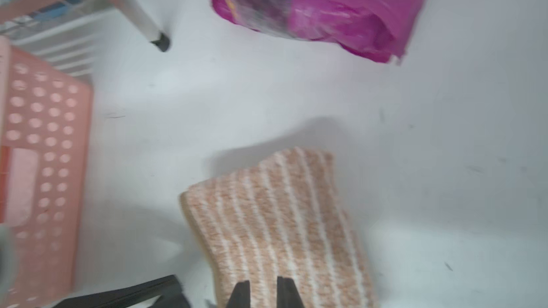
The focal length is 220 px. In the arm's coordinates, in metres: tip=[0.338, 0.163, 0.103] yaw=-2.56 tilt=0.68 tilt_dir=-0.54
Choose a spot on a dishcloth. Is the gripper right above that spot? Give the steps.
Dishcloth: pixel (285, 230)
Spot straight below the gripper: (281, 250)
Error right in the picture ~ 0.004 m
Error up in the picture ~ 0.013 m
Picture right, in the arm's axes = (cos(yaw), sin(yaw)) = (cos(-2.56), sin(-2.56)) = (-0.836, -0.549)
Picture up, in the arm's axes = (-sin(yaw), cos(yaw)) = (0.549, -0.836)
Move = error right * picture right + error up * picture up = 0.004 * (-0.836, -0.549) + 0.013 * (0.549, -0.836) = (0.004, -0.013) m
Goal = tip + move = (0.338, 0.163) + (0.004, -0.013) = (0.342, 0.150) m
Length of the move = sqrt(0.004**2 + (-0.013)**2) = 0.014 m
Lined up (within 0.02 m)? 0.014 < 0.02, so yes
